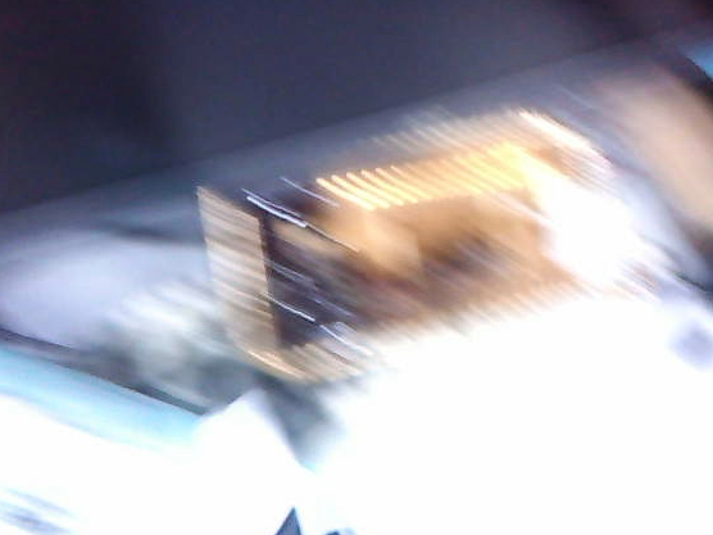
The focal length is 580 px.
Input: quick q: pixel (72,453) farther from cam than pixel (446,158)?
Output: Nope
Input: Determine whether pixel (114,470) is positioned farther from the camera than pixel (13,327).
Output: Nope
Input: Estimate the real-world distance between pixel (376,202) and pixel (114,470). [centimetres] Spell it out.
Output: Twenty-one centimetres
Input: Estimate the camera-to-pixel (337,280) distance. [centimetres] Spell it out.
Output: Thirty-three centimetres
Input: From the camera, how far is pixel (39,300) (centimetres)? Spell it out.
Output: Forty centimetres
